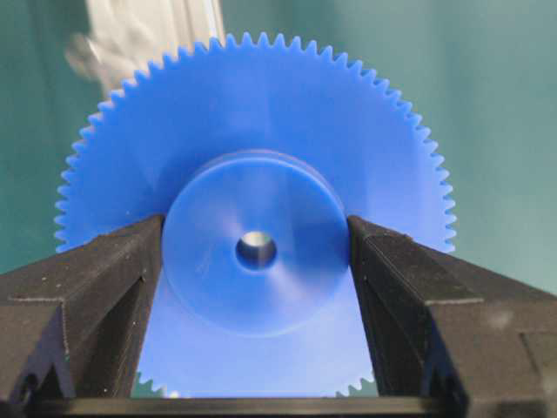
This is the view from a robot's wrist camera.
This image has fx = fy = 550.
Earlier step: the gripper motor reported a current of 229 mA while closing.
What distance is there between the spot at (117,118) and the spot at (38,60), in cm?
18.0 cm.
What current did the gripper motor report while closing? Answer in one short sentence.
The gripper motor reported 229 mA.
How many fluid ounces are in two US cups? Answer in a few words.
16 US fluid ounces
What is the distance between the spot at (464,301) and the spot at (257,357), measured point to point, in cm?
8.9 cm.
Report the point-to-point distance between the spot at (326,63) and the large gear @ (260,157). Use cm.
3.4 cm.
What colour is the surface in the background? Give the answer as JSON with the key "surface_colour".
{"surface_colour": "dark green"}
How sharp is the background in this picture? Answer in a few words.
Blurry and out of focus
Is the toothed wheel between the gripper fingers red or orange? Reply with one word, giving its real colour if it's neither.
Blue
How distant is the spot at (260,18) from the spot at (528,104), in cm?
14.1 cm.
